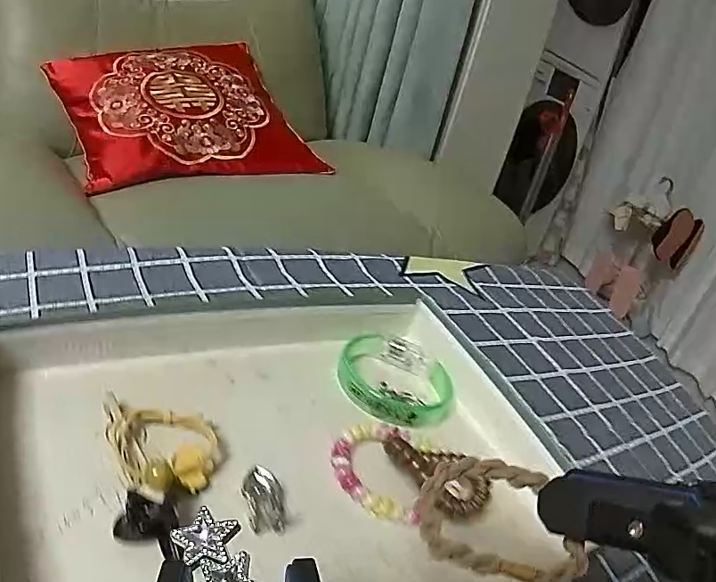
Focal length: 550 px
(1) Give the depth of the point at [439, 323] relative to the camera.
Options: 379 millimetres | 3263 millimetres | 1592 millimetres | 777 millimetres
Solution: 379 millimetres
(2) Which is at a greater distance from the camera, the point at [313, 32] or the point at [225, 126]?
Options: the point at [313, 32] | the point at [225, 126]
Solution: the point at [313, 32]
(3) Looking at this photo, what's the depth of the point at [633, 397]?
Options: 780 millimetres | 466 millimetres | 1307 millimetres | 278 millimetres
Solution: 466 millimetres
(4) How far does the camera sit from the point at [71, 53]?
Options: 3156 millimetres | 924 millimetres | 500 millimetres | 1707 millimetres
Solution: 924 millimetres
